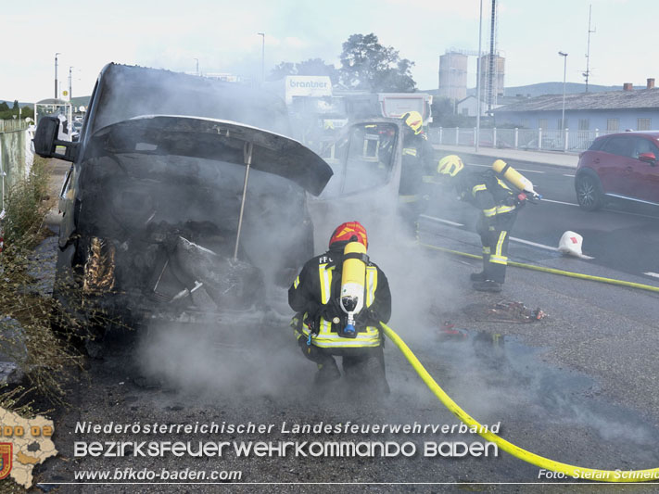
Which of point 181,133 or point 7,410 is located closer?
point 7,410

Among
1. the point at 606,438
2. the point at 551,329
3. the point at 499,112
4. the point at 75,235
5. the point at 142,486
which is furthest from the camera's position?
the point at 499,112

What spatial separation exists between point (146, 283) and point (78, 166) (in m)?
1.13

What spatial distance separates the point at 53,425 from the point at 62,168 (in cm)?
2242

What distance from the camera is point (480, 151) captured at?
38803mm

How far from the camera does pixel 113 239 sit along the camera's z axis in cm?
500

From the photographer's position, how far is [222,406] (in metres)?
4.26

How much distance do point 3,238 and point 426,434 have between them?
16.7 feet

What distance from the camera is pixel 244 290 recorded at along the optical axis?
4.69m

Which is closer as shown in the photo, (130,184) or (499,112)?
(130,184)

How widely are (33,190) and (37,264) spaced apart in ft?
19.0

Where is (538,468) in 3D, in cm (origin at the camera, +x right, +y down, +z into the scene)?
(110, 116, 359)

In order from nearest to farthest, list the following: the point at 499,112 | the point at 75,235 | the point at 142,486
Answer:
the point at 142,486, the point at 75,235, the point at 499,112

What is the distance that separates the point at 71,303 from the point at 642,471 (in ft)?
11.5

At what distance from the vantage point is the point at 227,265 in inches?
186

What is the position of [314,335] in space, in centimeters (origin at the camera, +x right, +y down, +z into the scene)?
(-9, 56, 436)

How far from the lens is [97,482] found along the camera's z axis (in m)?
3.37

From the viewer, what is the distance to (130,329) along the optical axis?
4395 mm

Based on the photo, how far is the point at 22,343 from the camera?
425 cm

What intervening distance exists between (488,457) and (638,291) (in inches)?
191

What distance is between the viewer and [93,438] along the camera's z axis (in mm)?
3789

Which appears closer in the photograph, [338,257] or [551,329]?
[338,257]

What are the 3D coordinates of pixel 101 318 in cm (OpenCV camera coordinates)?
(-151, 47, 451)
